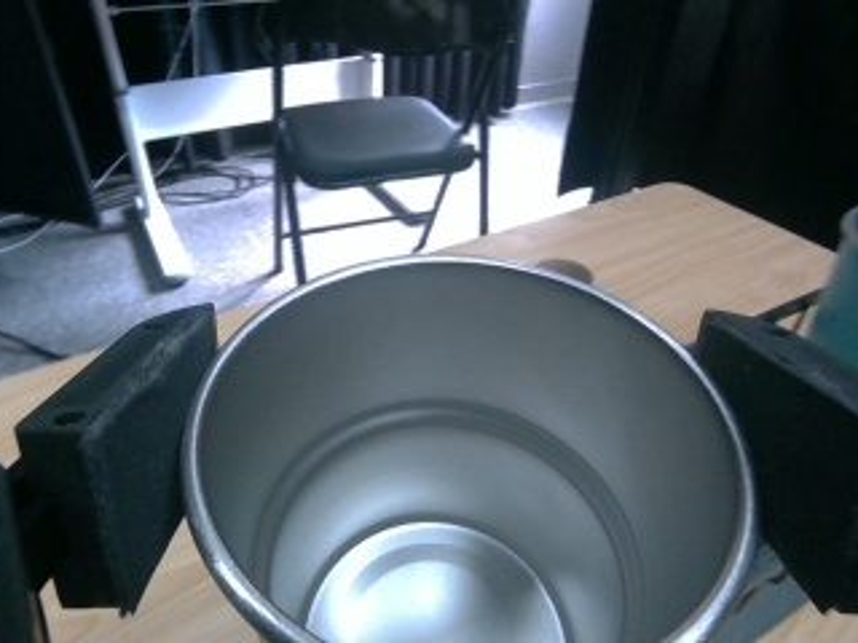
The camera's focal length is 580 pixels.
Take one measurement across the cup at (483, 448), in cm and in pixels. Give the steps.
Real size ~ 7.0 cm
Endpoints: (183, 448), (746, 448)
Size in pixels = 746 - 183 = 563 px
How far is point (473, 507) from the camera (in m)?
0.118
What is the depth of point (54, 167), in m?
1.414
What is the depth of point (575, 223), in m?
0.568
